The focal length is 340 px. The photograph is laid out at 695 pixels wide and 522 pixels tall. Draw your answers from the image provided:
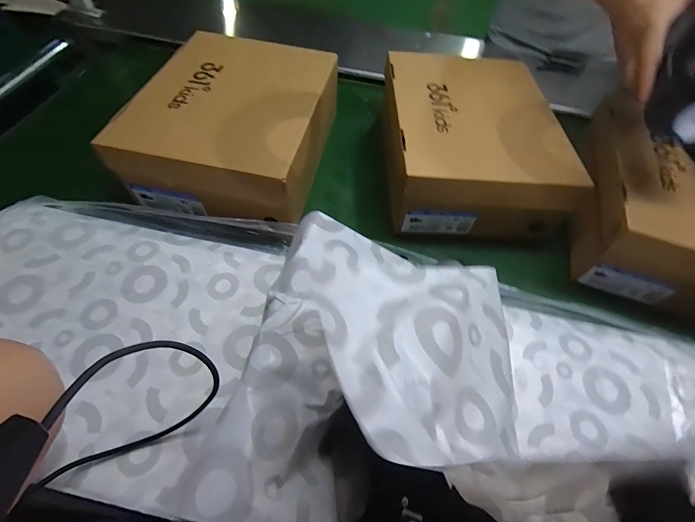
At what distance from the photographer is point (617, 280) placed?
46.3 centimetres

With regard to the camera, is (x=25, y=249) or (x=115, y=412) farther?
(x=25, y=249)

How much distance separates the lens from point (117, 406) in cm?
31.4

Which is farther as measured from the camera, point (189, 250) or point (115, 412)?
point (189, 250)

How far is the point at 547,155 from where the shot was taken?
0.466 metres

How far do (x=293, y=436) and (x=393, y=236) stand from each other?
1.115 ft

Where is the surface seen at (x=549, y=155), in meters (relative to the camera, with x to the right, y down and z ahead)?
(0.278, -0.145, 0.466)

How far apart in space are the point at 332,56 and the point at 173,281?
1.398ft

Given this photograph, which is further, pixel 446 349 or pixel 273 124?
pixel 273 124

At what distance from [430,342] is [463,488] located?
77mm

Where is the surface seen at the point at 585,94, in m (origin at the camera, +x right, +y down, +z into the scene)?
(0.501, -0.350, 0.715)

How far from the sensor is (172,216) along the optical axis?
1.464 ft

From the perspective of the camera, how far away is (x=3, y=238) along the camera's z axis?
0.381m

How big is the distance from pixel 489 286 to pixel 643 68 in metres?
0.362

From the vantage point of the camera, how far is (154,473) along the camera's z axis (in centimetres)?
28.8

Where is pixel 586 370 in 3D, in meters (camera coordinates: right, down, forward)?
(0.256, 0.117, 0.364)

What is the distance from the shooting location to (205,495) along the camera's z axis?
205mm

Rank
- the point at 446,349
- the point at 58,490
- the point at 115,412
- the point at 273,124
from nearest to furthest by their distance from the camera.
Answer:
the point at 446,349 < the point at 58,490 < the point at 115,412 < the point at 273,124

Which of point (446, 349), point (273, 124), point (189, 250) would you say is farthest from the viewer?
point (273, 124)

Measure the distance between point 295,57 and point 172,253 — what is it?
0.356 m

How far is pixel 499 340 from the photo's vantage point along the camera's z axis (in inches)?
10.70

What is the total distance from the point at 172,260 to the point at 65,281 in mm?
109

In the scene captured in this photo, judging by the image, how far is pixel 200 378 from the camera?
338 millimetres
